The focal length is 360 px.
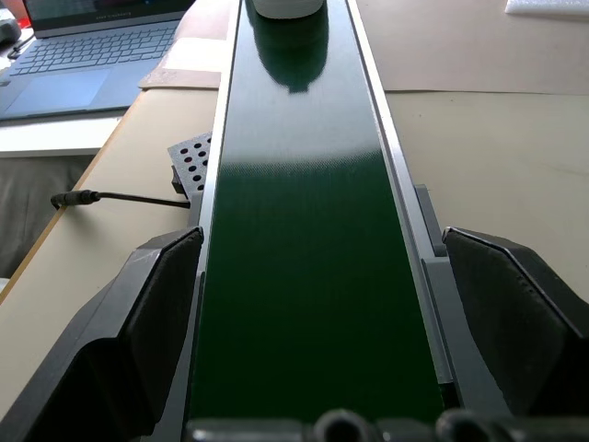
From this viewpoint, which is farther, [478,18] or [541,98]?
[478,18]

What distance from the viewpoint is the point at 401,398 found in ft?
0.328

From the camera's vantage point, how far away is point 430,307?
0.119 metres

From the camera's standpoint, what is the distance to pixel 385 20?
14.79 inches

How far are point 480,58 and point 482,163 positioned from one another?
13.5cm

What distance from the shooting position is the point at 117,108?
0.459m

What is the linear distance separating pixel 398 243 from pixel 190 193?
13.2 cm

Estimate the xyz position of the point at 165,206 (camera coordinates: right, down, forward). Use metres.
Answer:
(-0.091, -0.011, 0.256)

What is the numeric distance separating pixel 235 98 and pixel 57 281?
0.540 ft

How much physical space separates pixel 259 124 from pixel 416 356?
0.129 meters

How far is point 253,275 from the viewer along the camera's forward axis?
130mm

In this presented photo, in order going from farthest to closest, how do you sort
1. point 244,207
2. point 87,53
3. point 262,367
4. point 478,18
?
point 87,53
point 478,18
point 244,207
point 262,367

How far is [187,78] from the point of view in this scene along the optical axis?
348mm

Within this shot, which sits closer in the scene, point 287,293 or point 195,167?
point 287,293

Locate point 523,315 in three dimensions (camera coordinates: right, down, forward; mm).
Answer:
(45, 18, 69)

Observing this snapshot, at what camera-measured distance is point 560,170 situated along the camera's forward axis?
235 millimetres

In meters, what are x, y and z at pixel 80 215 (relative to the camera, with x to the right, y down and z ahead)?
(-0.156, -0.005, 0.262)

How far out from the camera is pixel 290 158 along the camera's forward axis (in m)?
0.164

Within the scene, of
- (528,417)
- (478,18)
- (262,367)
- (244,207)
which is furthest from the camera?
(478,18)

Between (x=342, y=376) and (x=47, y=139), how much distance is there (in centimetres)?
49.8

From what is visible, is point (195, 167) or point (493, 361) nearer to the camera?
point (493, 361)

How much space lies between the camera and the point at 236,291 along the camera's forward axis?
0.126 metres
